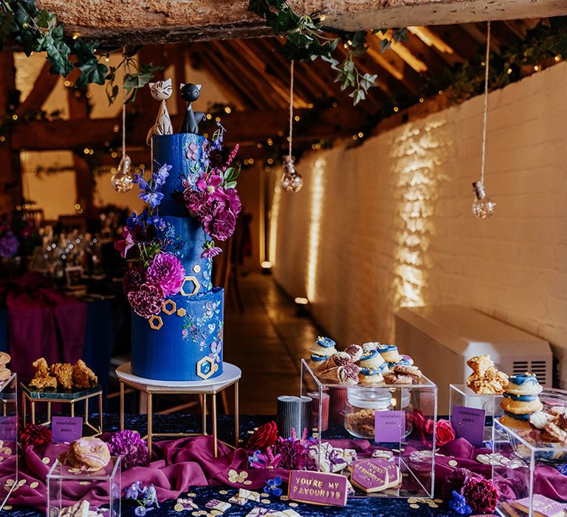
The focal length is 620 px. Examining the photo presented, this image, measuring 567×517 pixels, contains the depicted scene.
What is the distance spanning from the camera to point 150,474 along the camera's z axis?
63.0 inches

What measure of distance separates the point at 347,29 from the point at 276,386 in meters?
3.43

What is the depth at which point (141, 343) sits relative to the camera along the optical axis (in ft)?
5.64

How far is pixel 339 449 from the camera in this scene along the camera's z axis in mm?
1723

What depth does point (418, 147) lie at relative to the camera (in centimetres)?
422

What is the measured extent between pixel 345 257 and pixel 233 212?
16.2 ft

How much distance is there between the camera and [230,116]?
6.28 m

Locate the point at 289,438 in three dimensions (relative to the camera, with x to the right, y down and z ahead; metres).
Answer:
(0.02, 0.51, 1.77)

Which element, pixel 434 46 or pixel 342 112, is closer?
pixel 434 46

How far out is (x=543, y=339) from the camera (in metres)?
2.50

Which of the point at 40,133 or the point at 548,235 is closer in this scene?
the point at 548,235

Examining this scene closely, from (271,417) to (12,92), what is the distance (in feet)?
19.3

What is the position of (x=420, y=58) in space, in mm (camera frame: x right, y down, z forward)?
(853, -1243, 3879)

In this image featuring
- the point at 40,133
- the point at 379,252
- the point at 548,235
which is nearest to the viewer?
the point at 548,235

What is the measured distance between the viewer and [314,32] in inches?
75.0

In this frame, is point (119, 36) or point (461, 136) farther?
point (461, 136)

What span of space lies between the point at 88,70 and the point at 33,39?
225 millimetres

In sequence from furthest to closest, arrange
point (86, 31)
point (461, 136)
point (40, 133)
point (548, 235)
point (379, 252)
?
1. point (40, 133)
2. point (379, 252)
3. point (461, 136)
4. point (548, 235)
5. point (86, 31)

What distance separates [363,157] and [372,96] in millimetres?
709

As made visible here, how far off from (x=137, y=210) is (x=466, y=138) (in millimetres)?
10748

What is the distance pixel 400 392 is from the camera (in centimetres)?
158

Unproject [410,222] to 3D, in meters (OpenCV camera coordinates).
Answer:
(0.89, -0.25, 4.38)

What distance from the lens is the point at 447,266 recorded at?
3.62 meters
